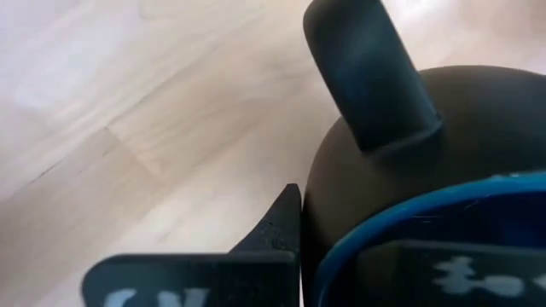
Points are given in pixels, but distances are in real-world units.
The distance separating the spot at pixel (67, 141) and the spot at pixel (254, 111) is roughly 9 centimetres.
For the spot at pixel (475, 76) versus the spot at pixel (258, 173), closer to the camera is the spot at pixel (475, 76).
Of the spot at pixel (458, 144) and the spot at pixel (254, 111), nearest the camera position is the spot at pixel (458, 144).
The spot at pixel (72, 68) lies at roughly 12 centimetres from the camera.
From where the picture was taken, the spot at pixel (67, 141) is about 13 centimetres away.
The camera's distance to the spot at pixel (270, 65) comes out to 15 centimetres.
